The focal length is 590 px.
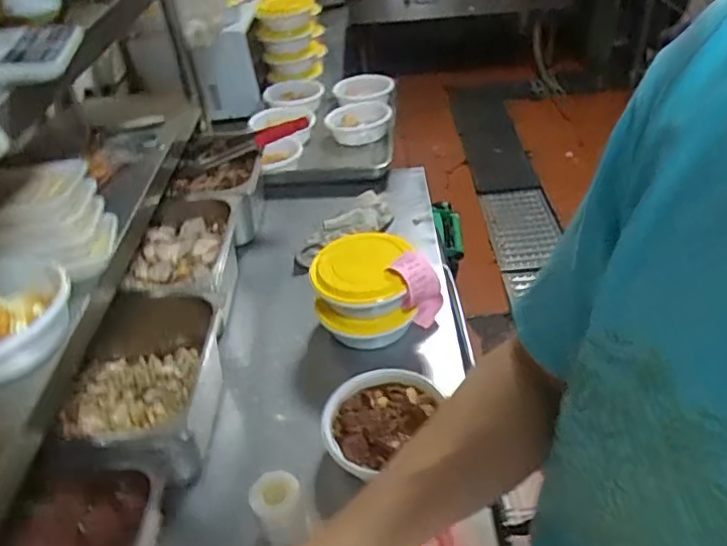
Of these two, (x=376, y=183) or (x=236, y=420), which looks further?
(x=376, y=183)

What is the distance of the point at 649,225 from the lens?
0.29 meters

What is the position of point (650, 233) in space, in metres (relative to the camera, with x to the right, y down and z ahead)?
(0.140, -0.019, 0.289)

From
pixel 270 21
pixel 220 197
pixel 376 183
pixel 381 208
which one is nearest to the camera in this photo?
pixel 220 197

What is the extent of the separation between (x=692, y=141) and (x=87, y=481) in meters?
0.72

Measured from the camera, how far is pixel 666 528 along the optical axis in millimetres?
274

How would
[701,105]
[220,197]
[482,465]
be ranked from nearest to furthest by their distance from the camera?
[701,105] → [482,465] → [220,197]

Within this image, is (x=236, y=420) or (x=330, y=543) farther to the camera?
(x=236, y=420)

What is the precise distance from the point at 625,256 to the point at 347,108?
1386mm

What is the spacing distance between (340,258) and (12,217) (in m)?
0.44

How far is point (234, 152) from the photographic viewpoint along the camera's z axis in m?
1.23

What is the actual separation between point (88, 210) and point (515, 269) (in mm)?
1847

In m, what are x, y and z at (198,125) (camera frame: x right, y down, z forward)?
(-0.371, -0.332, 1.337)

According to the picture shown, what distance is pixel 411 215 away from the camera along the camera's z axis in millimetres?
1248

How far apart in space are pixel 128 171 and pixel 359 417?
0.58 meters

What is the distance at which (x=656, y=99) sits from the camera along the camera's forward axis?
29.3cm

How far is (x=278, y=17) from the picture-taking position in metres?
1.76

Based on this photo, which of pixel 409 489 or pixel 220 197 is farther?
pixel 220 197

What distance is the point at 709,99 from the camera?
264mm

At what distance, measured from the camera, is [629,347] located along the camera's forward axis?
300 millimetres

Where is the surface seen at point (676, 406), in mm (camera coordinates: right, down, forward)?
(139, 59, 263)

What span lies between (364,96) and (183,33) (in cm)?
58.8

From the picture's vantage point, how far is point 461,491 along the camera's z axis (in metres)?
0.39
